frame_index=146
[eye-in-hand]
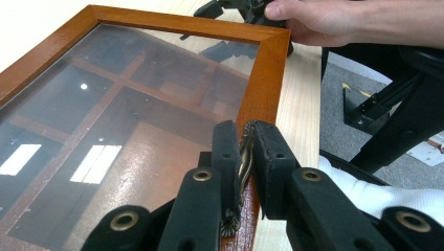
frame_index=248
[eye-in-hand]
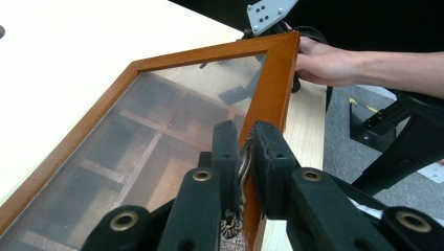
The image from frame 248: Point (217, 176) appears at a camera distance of 7.2 centimetres.
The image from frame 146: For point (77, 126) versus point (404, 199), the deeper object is point (404, 199).
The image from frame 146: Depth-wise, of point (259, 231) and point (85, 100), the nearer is point (85, 100).
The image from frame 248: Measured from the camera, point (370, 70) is 32.9 centimetres away.
